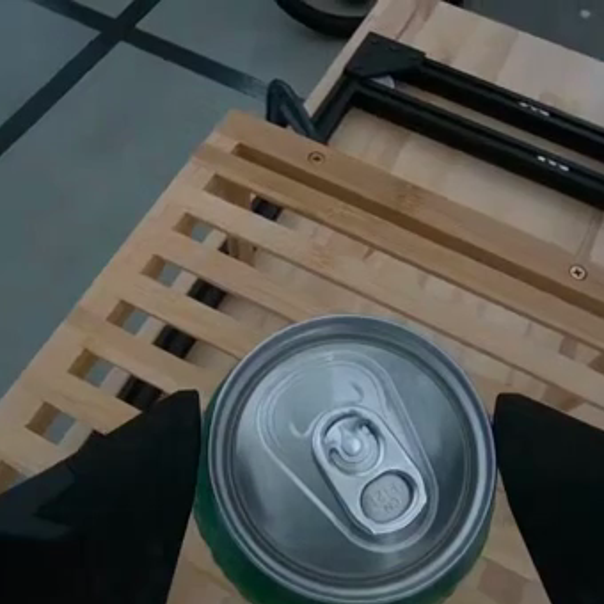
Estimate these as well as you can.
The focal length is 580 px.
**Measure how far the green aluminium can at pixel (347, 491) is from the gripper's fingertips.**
about 0.5in

